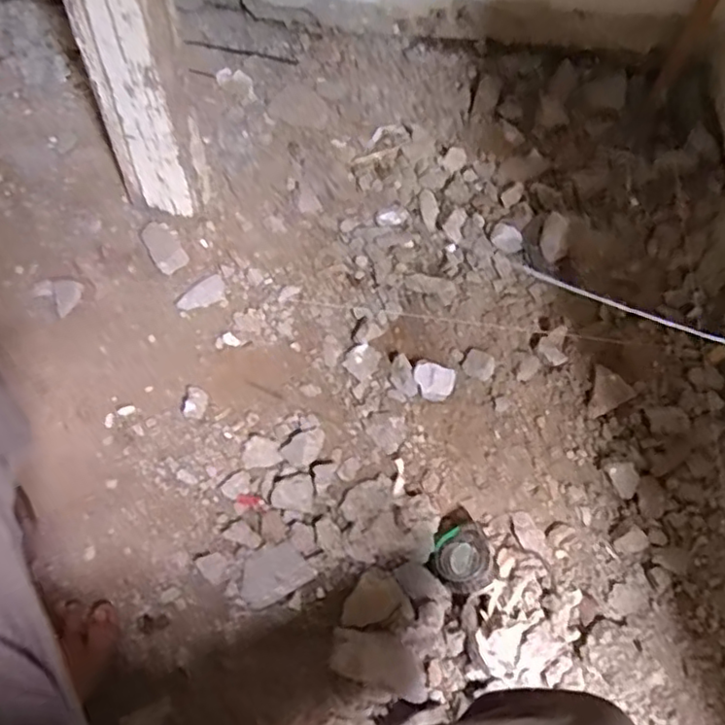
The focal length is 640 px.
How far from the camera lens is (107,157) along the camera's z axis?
3.181 feet

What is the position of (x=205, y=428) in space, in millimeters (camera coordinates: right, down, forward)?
(-204, 85, 830)

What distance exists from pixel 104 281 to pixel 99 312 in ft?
0.148

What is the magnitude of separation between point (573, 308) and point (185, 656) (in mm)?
666

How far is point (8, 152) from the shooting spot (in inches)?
39.47

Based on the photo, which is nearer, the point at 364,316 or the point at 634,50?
the point at 364,316

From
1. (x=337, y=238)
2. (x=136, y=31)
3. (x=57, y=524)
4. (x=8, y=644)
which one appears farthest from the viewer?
(x=337, y=238)

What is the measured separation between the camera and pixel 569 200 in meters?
0.931

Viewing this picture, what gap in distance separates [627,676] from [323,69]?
984 mm

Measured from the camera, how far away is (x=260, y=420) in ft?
2.731

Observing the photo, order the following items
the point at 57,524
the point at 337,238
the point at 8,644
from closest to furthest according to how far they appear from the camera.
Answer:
the point at 8,644 → the point at 57,524 → the point at 337,238

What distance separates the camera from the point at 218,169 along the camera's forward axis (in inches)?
39.36

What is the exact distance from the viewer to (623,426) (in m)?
0.835

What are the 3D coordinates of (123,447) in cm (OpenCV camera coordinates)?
(-30.9, 11.0, 82.9)

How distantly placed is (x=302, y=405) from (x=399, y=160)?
41.9cm

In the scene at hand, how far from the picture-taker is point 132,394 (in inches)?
33.53

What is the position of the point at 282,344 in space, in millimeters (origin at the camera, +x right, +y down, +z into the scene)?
(-109, -25, 872)

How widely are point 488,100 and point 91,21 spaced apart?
1.972ft

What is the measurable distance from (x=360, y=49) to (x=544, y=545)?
2.721 ft

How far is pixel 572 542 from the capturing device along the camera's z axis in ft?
2.580

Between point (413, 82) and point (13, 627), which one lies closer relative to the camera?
point (13, 627)

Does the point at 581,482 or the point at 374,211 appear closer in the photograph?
the point at 581,482

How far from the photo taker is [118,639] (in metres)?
0.739
